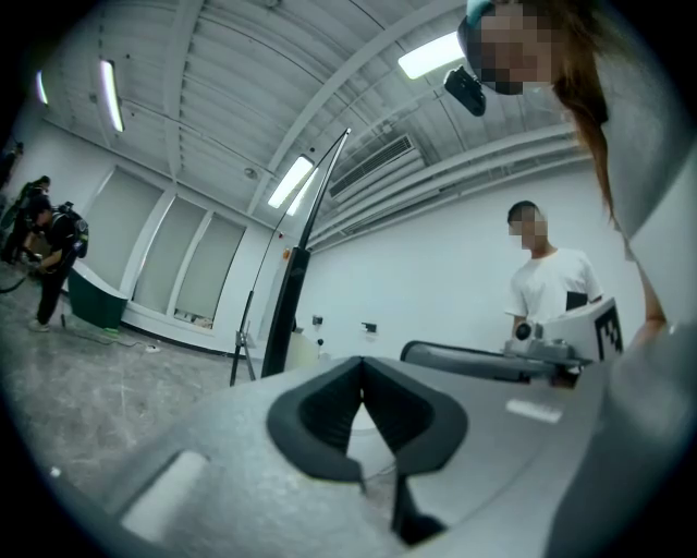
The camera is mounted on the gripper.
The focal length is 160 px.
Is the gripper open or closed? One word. Closed
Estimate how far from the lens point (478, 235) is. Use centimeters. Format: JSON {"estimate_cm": 132}
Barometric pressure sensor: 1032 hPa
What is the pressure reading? 1032 hPa
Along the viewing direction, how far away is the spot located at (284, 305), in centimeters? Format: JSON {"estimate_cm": 27}
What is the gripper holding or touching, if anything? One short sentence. The gripper isn't holding any object.
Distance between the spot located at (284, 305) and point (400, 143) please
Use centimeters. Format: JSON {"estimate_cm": 175}
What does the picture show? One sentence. A fisheye view past black gripper fingers shows a large white room with several people, tall window panels and ceiling lights.
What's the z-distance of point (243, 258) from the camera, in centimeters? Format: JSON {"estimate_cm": 277}
